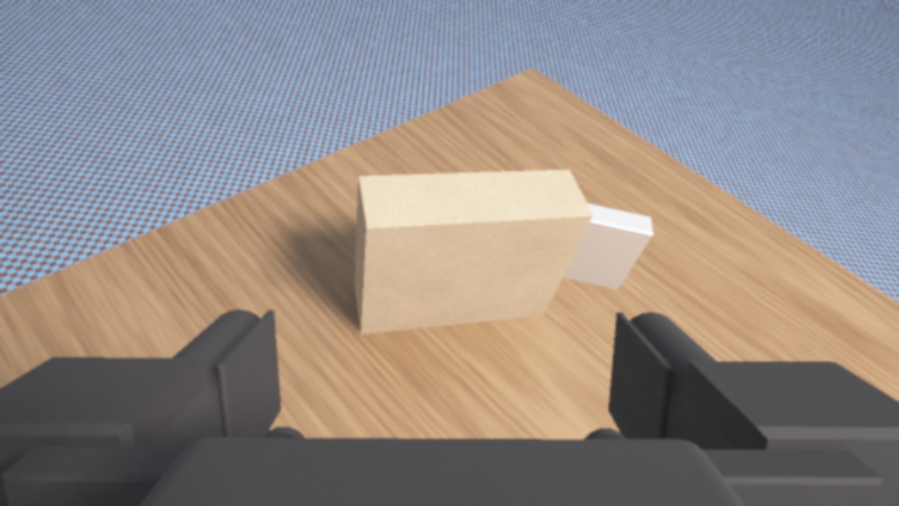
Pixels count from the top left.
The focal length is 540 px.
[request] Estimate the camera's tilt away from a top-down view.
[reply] 42°
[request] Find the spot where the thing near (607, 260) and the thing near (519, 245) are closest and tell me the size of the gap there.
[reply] 2.9 cm
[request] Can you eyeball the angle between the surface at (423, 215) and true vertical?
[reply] 90°
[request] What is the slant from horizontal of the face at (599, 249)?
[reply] 90°
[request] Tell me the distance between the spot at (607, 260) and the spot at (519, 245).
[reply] 13.8 cm
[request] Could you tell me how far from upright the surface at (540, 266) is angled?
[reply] 0°
